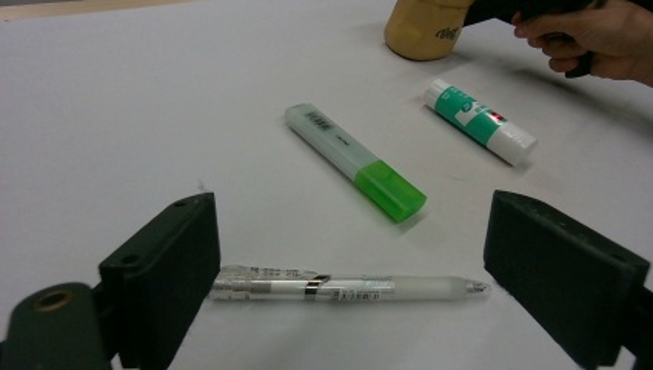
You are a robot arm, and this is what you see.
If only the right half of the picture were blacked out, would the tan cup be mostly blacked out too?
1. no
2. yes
2.
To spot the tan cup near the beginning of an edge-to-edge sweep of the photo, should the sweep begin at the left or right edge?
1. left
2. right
2.
